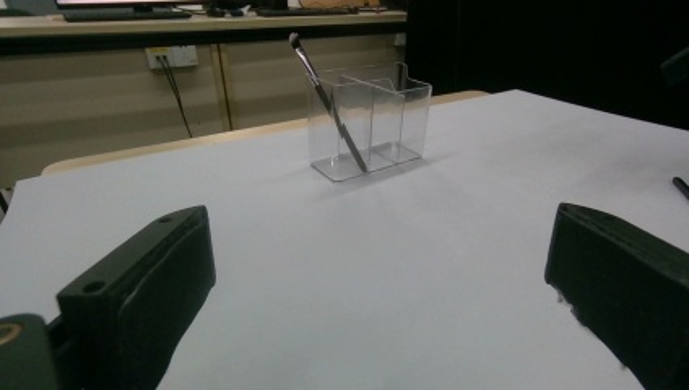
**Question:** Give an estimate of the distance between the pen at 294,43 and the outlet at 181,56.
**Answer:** 116.0 cm.

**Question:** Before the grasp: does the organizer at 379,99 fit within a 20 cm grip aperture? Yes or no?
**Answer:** Yes.

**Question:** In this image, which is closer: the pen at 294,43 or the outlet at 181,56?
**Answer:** The pen.

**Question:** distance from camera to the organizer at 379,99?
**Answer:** 34.6 cm.

